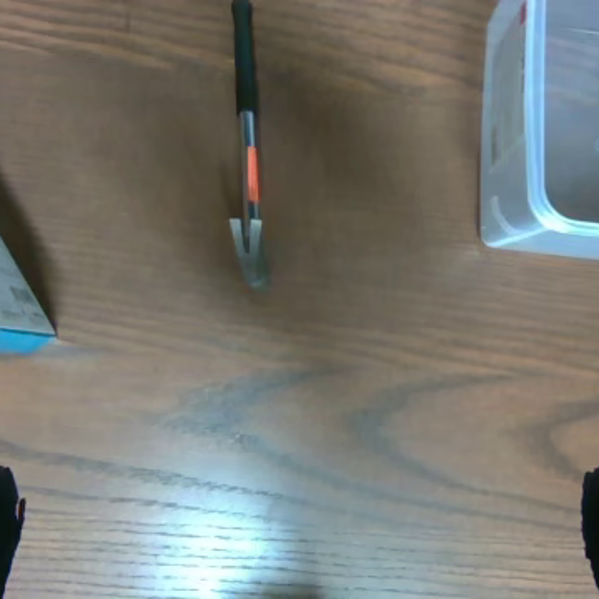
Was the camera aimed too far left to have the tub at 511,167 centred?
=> yes
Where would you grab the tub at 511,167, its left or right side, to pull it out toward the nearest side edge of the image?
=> right
